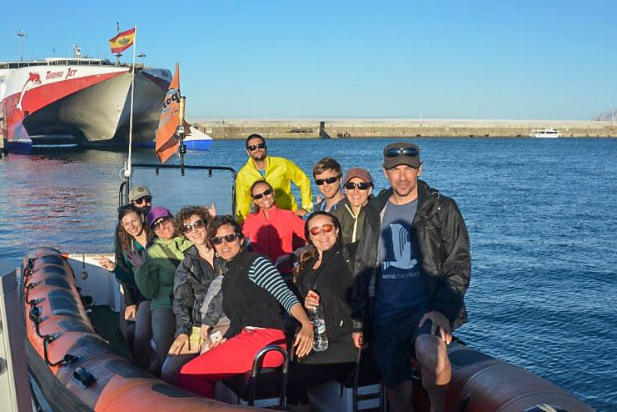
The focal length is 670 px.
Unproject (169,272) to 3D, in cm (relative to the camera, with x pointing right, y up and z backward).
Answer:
(-107, -51, -516)

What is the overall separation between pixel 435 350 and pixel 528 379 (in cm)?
68

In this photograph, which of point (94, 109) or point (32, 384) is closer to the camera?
point (32, 384)

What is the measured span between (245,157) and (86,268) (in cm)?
5667

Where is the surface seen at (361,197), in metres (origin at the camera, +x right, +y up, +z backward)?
(0.38, 0.06, -4.70)

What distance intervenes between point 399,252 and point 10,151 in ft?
191

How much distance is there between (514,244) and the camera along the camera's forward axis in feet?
57.7

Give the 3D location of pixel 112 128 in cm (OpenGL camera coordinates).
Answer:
(-1564, 622, -5341)

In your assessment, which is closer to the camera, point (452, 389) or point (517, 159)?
point (452, 389)

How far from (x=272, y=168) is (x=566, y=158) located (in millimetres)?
61756

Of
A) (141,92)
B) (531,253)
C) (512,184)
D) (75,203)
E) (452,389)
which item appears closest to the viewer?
(452,389)

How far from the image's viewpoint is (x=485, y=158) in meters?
63.4

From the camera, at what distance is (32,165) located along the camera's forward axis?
45532 mm

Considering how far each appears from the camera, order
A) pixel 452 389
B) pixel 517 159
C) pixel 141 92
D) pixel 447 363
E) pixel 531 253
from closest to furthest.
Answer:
pixel 447 363
pixel 452 389
pixel 531 253
pixel 141 92
pixel 517 159

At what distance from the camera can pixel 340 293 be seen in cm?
385

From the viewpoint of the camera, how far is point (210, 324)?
4341 millimetres

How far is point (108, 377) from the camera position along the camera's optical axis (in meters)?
3.93

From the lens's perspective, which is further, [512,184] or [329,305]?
[512,184]

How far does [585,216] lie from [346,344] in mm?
21296

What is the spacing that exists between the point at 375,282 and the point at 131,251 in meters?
2.43

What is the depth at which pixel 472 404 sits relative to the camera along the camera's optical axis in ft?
11.7

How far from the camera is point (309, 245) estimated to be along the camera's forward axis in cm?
398

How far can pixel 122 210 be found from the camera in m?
5.37
